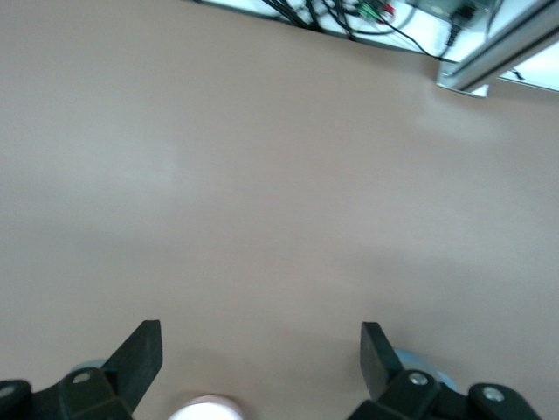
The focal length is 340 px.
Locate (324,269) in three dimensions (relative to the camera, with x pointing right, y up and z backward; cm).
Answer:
(6.7, -8.7, -53.4)

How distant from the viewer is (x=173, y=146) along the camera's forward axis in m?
0.53

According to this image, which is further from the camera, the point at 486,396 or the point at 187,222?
the point at 187,222

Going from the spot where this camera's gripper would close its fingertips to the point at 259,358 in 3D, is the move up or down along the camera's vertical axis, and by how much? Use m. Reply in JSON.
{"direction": "down", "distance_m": 0.166}

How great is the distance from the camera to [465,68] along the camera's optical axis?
0.48 metres

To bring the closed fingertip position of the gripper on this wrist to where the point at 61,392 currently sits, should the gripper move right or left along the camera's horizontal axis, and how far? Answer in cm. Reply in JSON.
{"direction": "left", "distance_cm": 5.4}

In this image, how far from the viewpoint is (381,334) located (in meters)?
0.14

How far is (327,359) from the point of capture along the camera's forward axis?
535 millimetres

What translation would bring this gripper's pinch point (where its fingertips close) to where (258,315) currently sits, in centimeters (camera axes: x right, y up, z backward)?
(-2.8, -9.8, -36.8)

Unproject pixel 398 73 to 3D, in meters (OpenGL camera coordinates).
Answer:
(0.185, 0.222, -0.534)

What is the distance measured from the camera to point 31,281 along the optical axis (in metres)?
0.53

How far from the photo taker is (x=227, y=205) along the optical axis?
530 mm

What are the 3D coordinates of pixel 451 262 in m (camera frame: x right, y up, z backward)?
(0.270, -0.078, -0.538)

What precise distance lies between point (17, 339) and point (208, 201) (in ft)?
1.20

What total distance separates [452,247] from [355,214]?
0.17 metres

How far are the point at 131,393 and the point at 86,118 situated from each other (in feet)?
1.71

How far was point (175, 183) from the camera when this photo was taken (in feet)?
1.73

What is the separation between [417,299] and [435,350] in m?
0.09

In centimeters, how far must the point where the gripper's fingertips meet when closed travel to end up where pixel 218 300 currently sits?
38.5

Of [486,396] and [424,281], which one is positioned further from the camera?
[424,281]

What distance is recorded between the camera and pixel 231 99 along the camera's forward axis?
1.735 feet

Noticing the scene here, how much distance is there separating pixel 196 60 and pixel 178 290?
14.16 inches

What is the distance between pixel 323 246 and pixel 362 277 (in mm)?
80

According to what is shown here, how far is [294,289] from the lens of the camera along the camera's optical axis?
53.4 cm

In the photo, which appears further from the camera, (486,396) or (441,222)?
(441,222)
